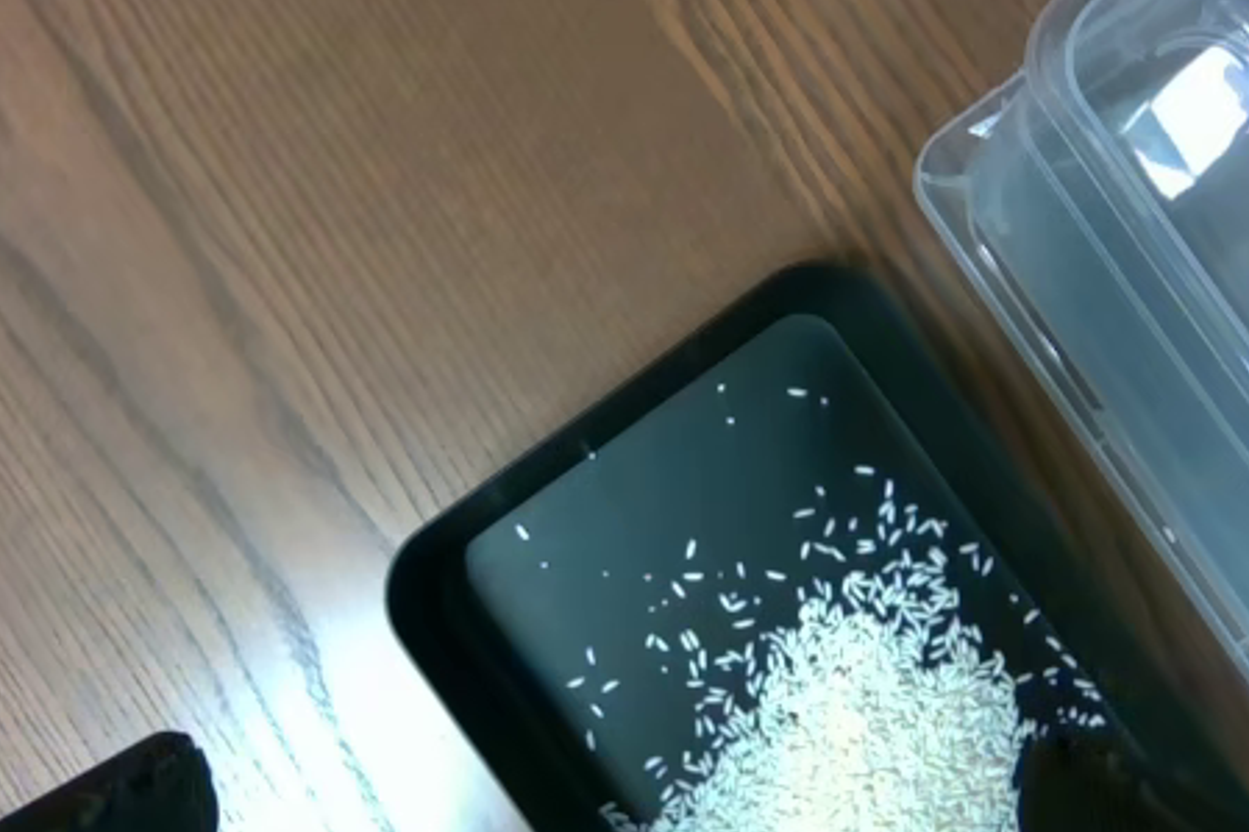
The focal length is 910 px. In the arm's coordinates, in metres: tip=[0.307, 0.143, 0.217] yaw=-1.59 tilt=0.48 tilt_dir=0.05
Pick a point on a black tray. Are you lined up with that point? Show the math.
Black tray: pixel (691, 460)
Where the gripper would land: (625, 570)
Error right in the image: about 0.023 m
Error up in the image: about 0.039 m
Image right, in the arm's axes = (cos(yaw), sin(yaw)) = (cos(-1.59), sin(-1.59)) = (-0.019, -1.000)
Image up, in the arm's axes = (-sin(yaw), cos(yaw)) = (1.000, -0.019)
Move = error right * image right + error up * image up = 0.023 * (-0.019, -1.000) + 0.039 * (1.000, -0.019) = (0.039, -0.024) m
Target = tip + move = (0.307, 0.143) + (0.039, -0.024) = (0.346, 0.119) m
Length of the move = sqrt(0.039^2 + (-0.024)^2) = 0.046 m
Lined up (within 0.02 m)? 0.046 >= 0.02, so no
